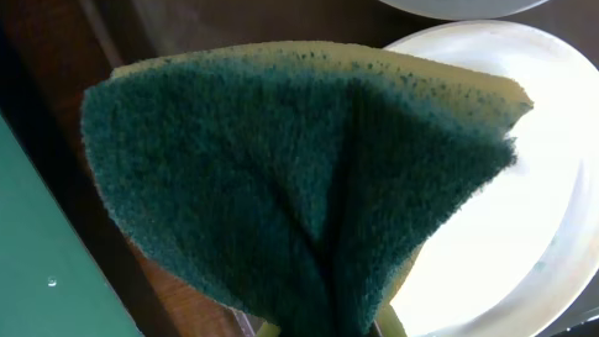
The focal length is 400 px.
[request] is the spot at 539,109 behind the spot at 127,194 depth-wise
Write 1 for yes and 0 for no.
[reply] 1
[request] How far from the camera would you say the spot at 175,142 is? Tell me briefly.
[reply] The camera is 6.9 cm from the spot at 175,142.
[request] Which is the more distant of the spot at 87,321 and the spot at 311,206? Tell me briefly.
[reply] The spot at 87,321 is more distant.
[request] Distance between the spot at 127,194 and the spot at 311,206 please
Tell me briefly.
[reply] 3.2 cm or so.
[request] From this vantage point, how far off is the spot at 472,280? Tell me briefly.
[reply] Estimated at 22.6 cm.
[request] What is the distance between the spot at 472,280 and the spot at 87,321, measured point to point? Tell me briefly.
[reply] About 20.7 cm apart.
